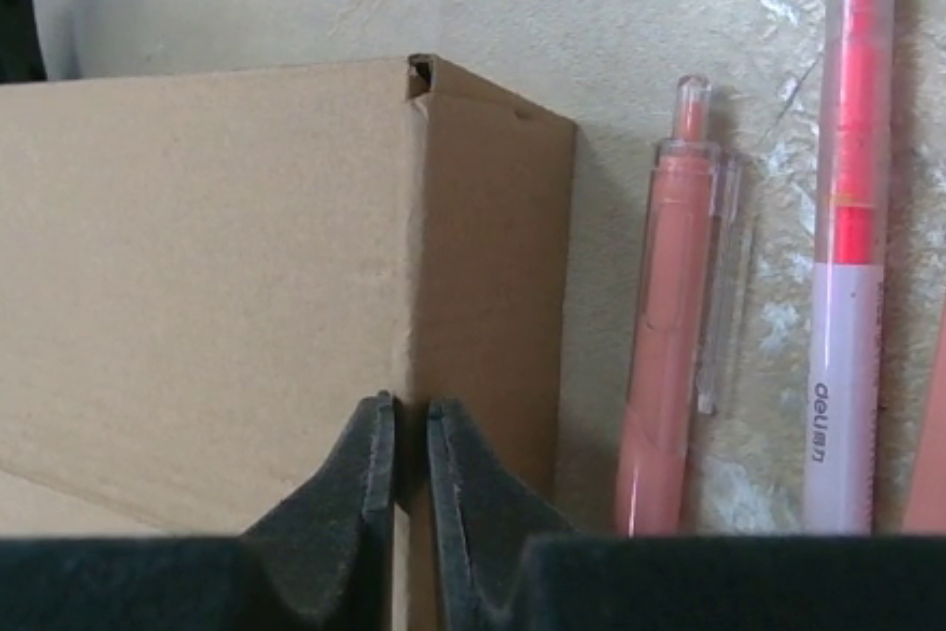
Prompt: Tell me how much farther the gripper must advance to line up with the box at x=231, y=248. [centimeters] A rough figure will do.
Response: It's 3 centimeters.

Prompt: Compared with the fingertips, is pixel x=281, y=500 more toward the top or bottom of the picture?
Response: Pixel x=281, y=500 is closer to the bottom edge than the fingertips.

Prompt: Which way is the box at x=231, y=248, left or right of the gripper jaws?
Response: It's left for the box at x=231, y=248.

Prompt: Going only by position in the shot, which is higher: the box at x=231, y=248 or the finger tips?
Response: The box at x=231, y=248 is higher in the shot.

